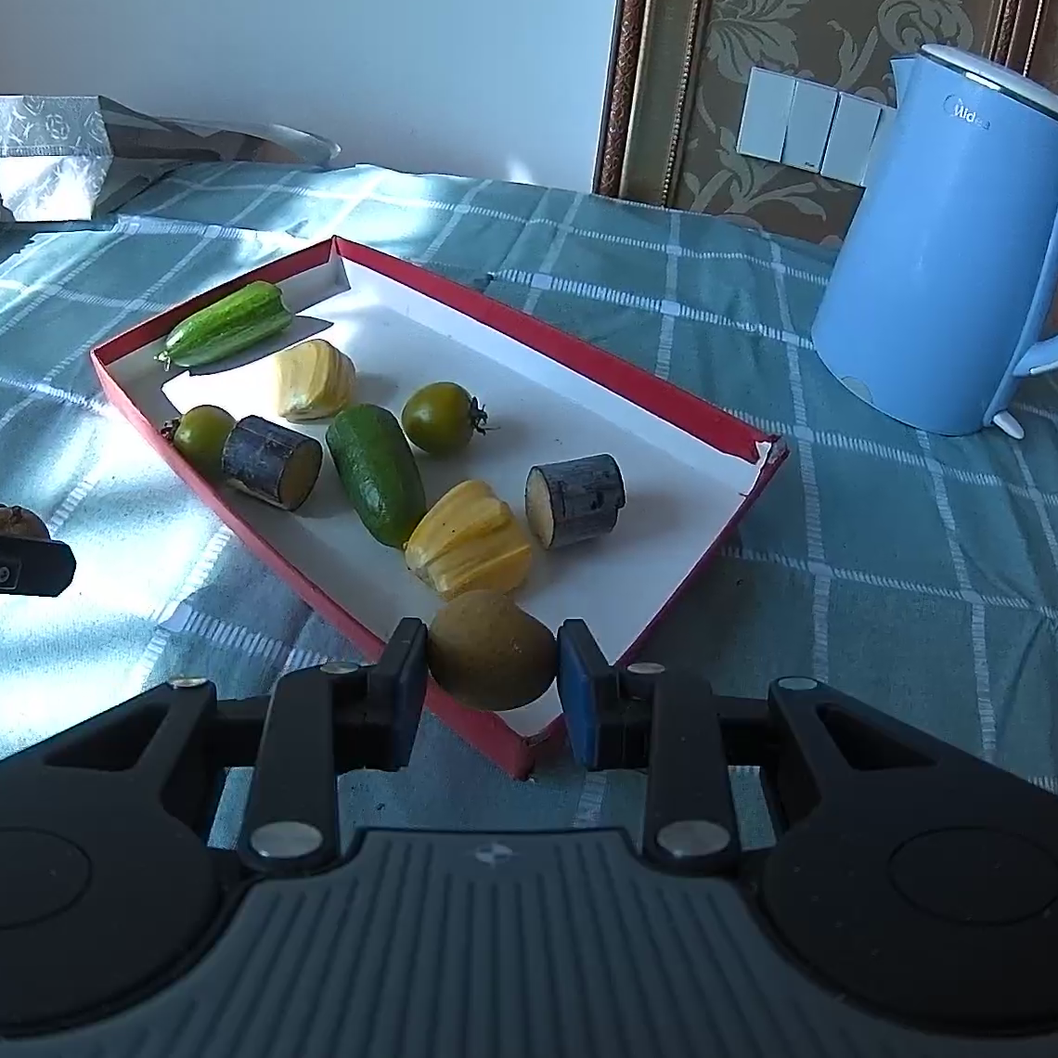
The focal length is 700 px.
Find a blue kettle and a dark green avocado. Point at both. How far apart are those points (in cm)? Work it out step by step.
Blue kettle: pixel (962, 261), depth ~ 32.8 cm
Dark green avocado: pixel (375, 474), depth ~ 28.7 cm
Offset across the image ~ 34.9 cm
Depth offset = 32.8 - 28.7 = 4.1 cm
Distance = sqrt(offset across the image**2 + depth offset**2) = sqrt(34.9**2 + 4.1**2) = 35.1 cm
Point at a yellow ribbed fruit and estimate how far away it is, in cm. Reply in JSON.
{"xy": [470, 539], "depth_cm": 27.2}
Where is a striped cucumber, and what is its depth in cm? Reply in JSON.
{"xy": [229, 326], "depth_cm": 37.2}
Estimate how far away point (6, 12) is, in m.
0.669
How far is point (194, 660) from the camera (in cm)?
25.1
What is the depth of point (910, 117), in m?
0.325
